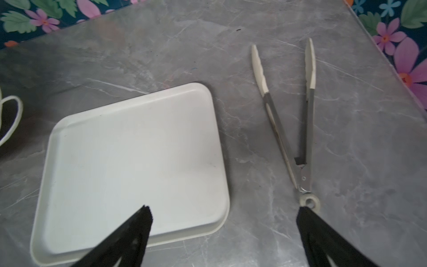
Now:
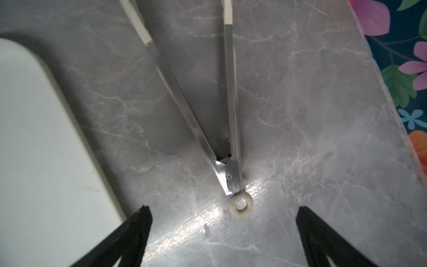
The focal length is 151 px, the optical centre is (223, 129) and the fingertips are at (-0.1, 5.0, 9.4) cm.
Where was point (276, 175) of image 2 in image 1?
[339, 194]
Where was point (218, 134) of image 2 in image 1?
[295, 151]
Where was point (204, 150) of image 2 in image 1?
[287, 156]
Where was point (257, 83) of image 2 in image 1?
[326, 124]
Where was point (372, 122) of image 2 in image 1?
out of view
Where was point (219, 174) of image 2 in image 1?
[295, 175]
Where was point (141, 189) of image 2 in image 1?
[238, 174]
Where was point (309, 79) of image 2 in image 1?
[369, 129]
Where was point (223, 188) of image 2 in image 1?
[297, 187]
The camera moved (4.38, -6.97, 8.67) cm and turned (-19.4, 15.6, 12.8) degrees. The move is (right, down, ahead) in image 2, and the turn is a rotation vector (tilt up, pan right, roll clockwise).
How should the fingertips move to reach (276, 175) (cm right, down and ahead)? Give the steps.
Match in image 1: (339, 194)
Lens distortion: small
With the camera's turn undone = (339, 194) rotated by (19.4, -15.6, -12.8) degrees = (284, 117)
Shift in y = 117 - 175 = -58 px
Pixels from centre = 117 - 129 = -12 px
Depth = (focal length * move down - pixels from centre * move ahead) / shift = (151 * (-6.97) - (-12) * 8.67) / (-58) = (-1052.47 - (-104.04)) / (-58) = -948.43 / (-58) = 16.4 cm
Right of the camera: about 5.8 cm
Down from the camera: about 4.7 cm
Offset = (right, down, depth) - fingertips = (5.8, 4.7, 16.4) - (-0.1, 5.0, 9.4) = (5.9, -0.3, 7.0) cm
Between the fingers? no
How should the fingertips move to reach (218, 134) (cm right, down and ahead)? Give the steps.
Match in image 1: (295, 151)
Lens distortion: small
With the camera's turn undone = (295, 151) rotated by (19.4, -15.6, -12.8) degrees = (248, 89)
Shift in y = 89 - 134 = -45 px
Pixels from centre = 89 - 129 = -40 px
Depth = (focal length * move down - pixels from centre * move ahead) / shift = (151 * (-6.97) - (-40) * 8.67) / (-45) = (-1052.47 - (-346.8)) / (-45) = -705.67 / (-45) = 15.7 cm
Right of the camera = (x - centre x) * depth / focal length = (218 - 223) * 15.7 / 151 = -0.5 cm
Down from the camera = (y - centre y) * depth / focal length = (134 - 129) * 15.7 / 151 = 0.5 cm
Offset = (right, down, depth) - fingertips = (-0.5, 0.5, 15.7) - (-0.1, 5.0, 9.4) = (-0.4, -4.5, 6.3) cm
Between the fingers? no
